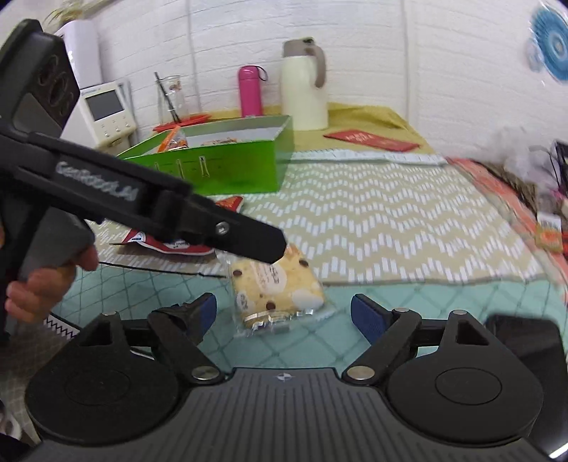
Depth order question: does the spot at <367, 199> come after the spot at <134, 187> going away from the camera? True or false?
True.
How far does the spot at <463, 119> lie from the point of view of this shot?
Approx. 64.8cm.
how far away is the spot at <408, 167> from the camera in this shot
Approx. 37.9cm.
What's the z-distance of the spot at <176, 275> from the camera?
Approx. 21.1cm.
Could you estimate how far the spot at <173, 149> is from the camera?
Approx. 33.3cm.
